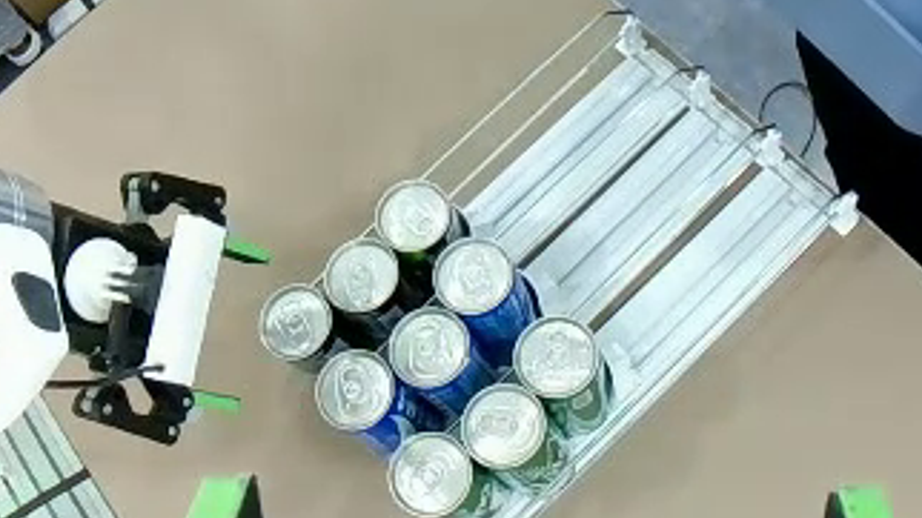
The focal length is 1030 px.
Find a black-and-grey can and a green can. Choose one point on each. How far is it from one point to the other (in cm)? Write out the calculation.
Black-and-grey can: pixel (433, 482), depth ~ 59.8 cm
Green can: pixel (562, 362), depth ~ 61.4 cm
Gap in the image plane ~ 10.4 cm
Depth gap = 61.4 - 59.8 = 1.6 cm
Straight-line distance = sqrt(gap in the image plane**2 + depth gap**2) = sqrt(10.4**2 + 1.6**2) = 10.5 cm
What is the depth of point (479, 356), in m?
0.652
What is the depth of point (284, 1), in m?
0.923
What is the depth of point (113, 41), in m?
0.945
